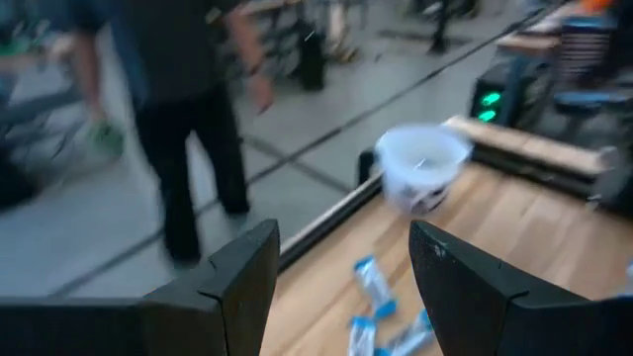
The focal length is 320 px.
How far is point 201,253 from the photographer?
1626mm

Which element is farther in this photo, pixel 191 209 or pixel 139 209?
pixel 139 209

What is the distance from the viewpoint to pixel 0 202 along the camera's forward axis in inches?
82.90

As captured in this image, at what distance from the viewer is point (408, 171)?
0.513 metres

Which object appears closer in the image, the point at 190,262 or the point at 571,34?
the point at 571,34

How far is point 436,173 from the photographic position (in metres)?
0.505

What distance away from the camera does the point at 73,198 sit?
86.60 inches

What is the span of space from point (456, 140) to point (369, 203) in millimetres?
192

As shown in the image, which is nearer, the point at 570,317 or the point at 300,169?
the point at 570,317

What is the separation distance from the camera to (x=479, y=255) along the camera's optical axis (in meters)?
0.078

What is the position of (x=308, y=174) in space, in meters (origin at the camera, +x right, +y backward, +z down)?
(-0.073, -2.212, -0.042)

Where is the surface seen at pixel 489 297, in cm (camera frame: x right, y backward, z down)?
(3.5, -6.5, 2.4)

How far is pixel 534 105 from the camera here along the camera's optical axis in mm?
2305

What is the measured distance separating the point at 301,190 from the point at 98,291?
119.8 cm

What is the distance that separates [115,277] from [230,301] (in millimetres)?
1911

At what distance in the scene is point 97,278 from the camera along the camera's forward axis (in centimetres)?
162.1

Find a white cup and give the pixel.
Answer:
(420, 165)

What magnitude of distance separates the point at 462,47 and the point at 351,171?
313.2 cm
